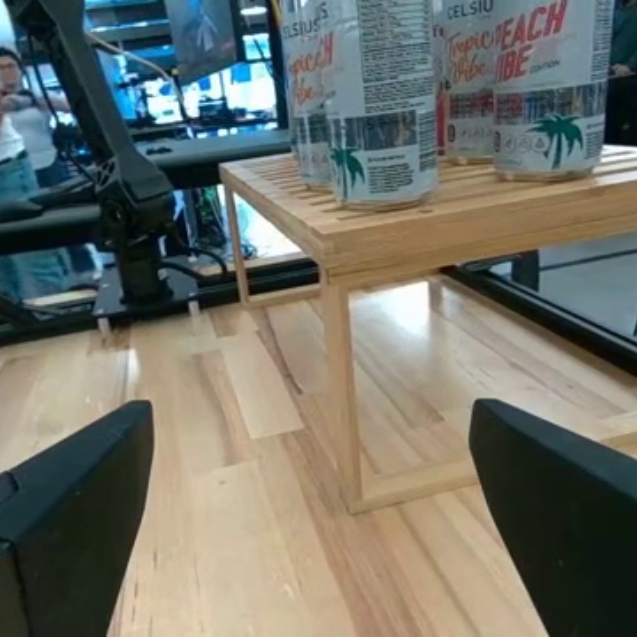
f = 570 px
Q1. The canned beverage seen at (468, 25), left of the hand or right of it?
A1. right

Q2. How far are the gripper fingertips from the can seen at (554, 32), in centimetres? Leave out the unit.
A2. 27.5

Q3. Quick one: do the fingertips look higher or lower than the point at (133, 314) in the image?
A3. lower

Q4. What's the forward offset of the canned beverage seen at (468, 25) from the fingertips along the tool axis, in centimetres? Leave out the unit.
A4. 31.6

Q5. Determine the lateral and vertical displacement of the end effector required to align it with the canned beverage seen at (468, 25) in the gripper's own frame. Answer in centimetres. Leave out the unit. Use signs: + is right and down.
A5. 12.2, -10.6

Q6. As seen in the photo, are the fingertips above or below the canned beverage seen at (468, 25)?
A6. below

